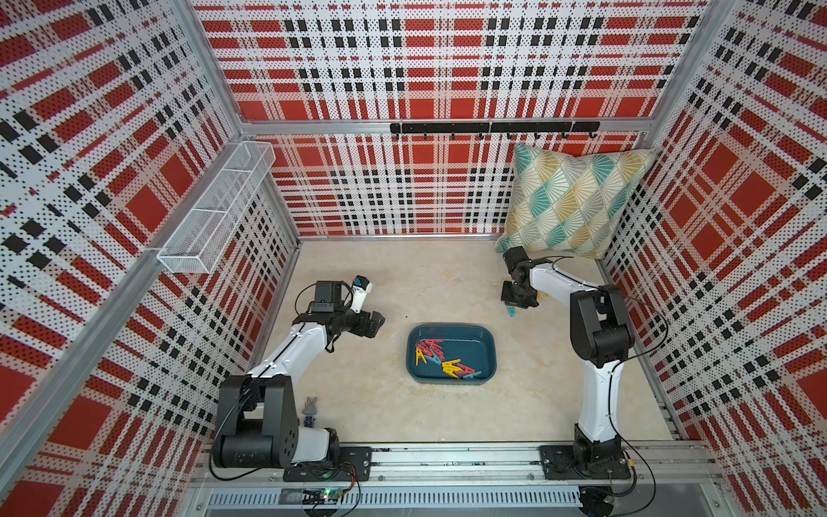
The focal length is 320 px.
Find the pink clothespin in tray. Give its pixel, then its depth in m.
(429, 347), 0.936 m
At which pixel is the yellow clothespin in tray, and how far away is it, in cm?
(449, 367), 89.7 cm
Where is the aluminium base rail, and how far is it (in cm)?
(422, 482), 73.5 cm
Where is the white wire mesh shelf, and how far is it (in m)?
(199, 241), 0.705 m
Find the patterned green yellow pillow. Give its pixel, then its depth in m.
(563, 204), 0.964 m
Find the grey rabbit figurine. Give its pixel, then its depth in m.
(309, 409), 0.814 m
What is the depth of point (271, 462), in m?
0.425
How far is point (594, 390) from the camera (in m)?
0.607
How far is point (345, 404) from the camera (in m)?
0.844
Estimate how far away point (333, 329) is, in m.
0.664
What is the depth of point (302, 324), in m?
0.620
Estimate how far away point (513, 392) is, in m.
0.867
